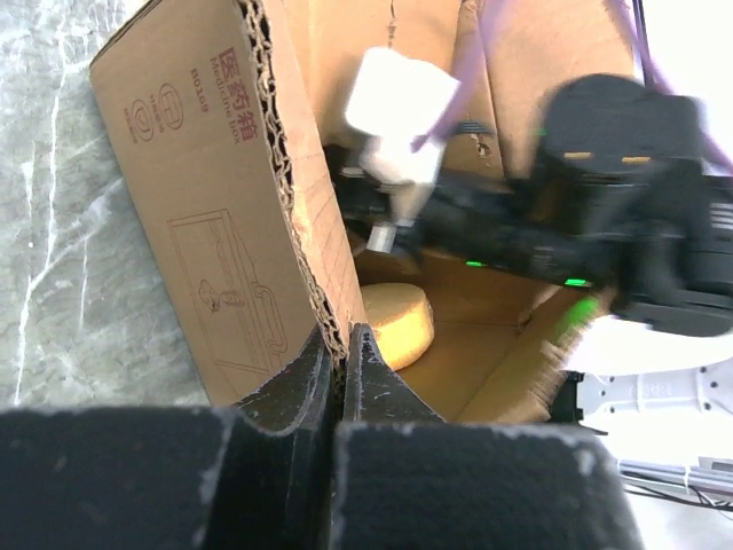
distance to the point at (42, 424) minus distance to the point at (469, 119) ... -27.0cm.
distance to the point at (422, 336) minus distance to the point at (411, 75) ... 14.2cm.
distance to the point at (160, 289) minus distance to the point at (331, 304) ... 21.1cm.
